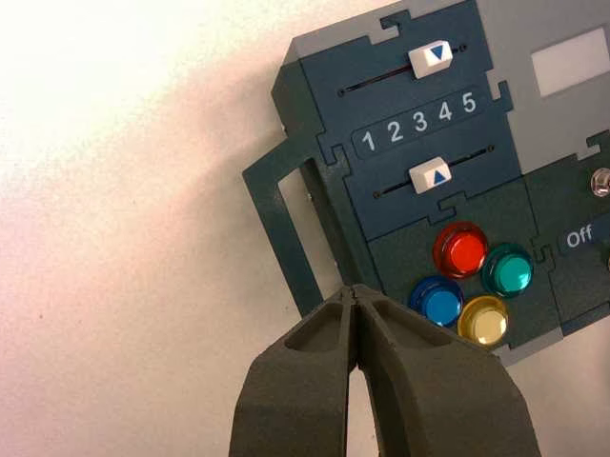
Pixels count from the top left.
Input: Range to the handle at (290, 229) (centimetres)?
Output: 22.1 cm
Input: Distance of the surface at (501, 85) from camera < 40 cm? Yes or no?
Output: yes
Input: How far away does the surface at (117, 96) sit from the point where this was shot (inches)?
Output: 11.0 in
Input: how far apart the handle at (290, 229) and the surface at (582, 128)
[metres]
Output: 0.184 m
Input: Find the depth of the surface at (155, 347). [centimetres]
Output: 30.7 cm
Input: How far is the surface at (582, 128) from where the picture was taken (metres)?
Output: 0.236 m
